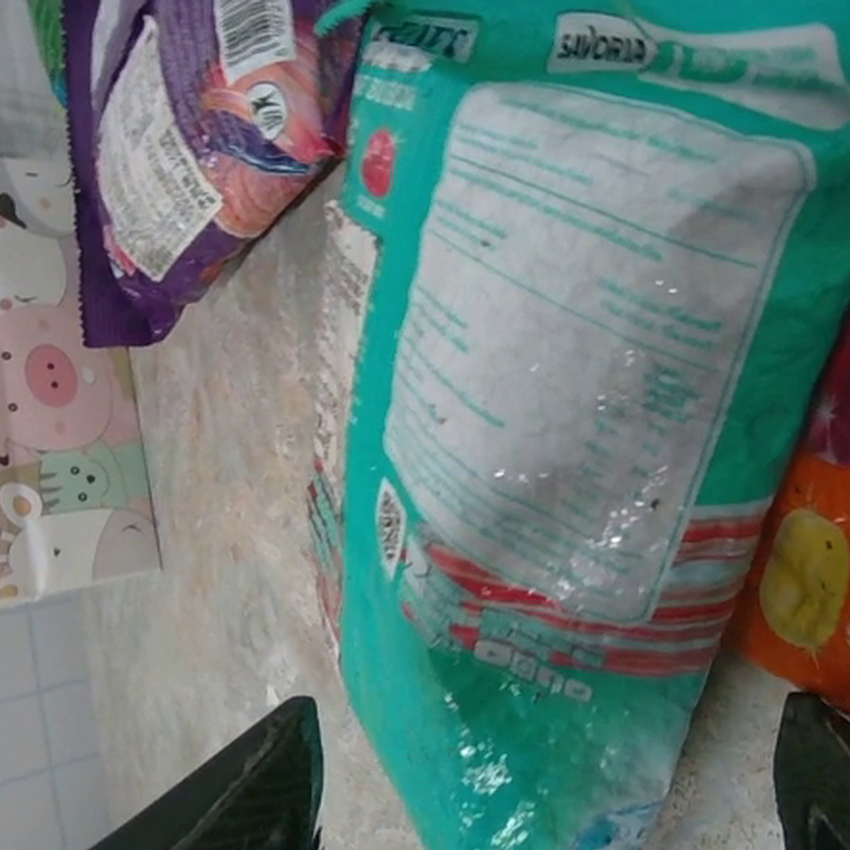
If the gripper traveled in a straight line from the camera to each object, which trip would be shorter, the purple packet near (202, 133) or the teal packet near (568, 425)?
The teal packet

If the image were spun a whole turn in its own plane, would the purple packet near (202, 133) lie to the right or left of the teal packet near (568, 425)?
Left

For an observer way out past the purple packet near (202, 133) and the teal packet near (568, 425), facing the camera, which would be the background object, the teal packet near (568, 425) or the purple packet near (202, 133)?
The teal packet

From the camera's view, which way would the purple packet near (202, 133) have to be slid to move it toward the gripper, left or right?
Right

